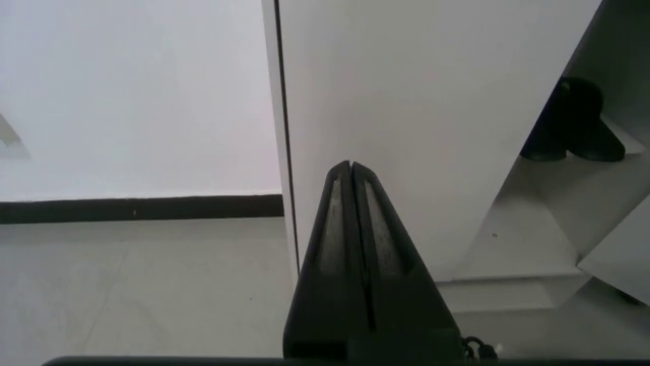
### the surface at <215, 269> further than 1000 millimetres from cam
no

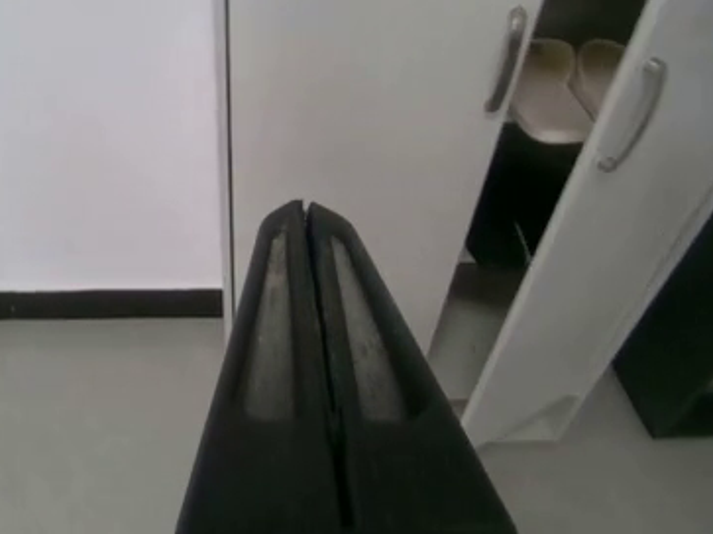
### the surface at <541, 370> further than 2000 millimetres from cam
no

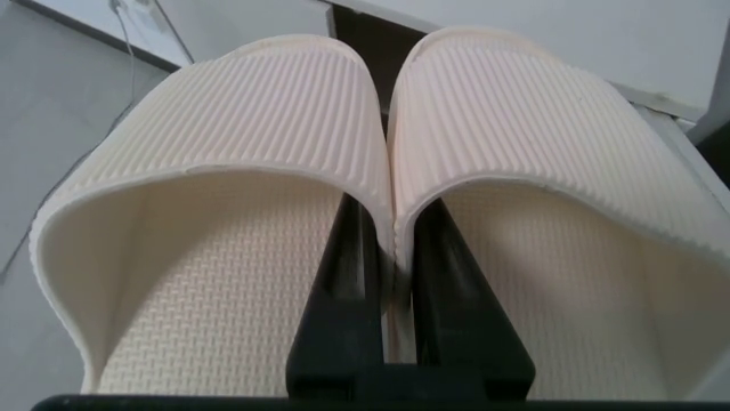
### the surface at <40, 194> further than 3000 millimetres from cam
no

